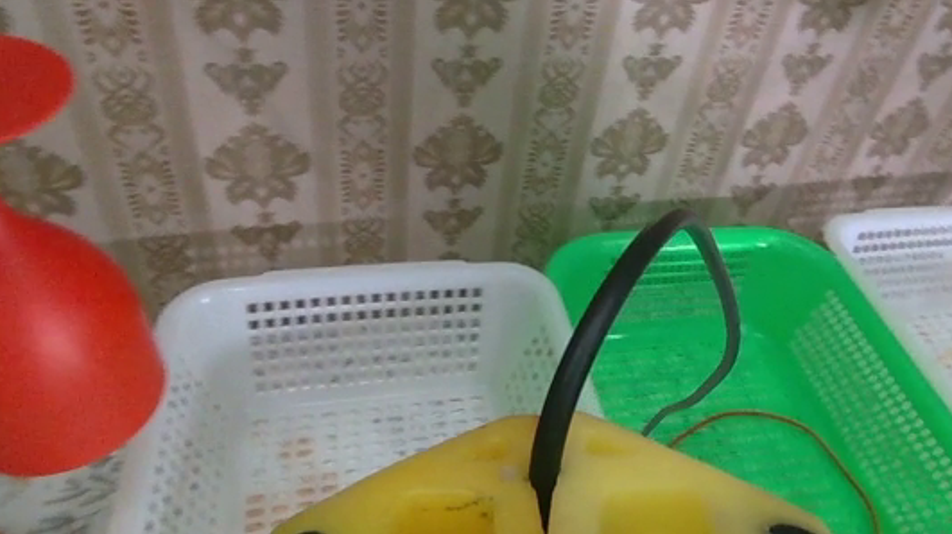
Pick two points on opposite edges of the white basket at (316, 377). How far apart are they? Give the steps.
Actual size ≈ 27.3 cm
Opposite edges: (114, 508), (502, 264)
Size in pixels = √((502 - 114)² + (508 - 264)²) = 458 px
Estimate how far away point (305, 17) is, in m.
0.42
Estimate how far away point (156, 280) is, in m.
0.52
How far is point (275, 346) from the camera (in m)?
0.49
